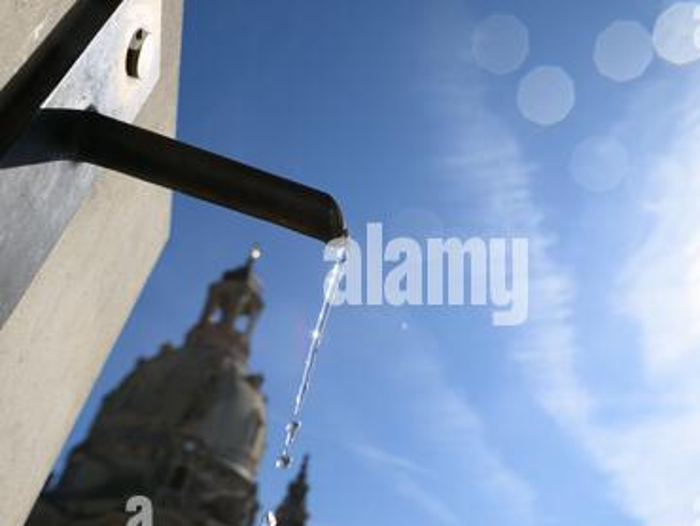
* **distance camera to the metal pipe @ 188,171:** 0.41 metres
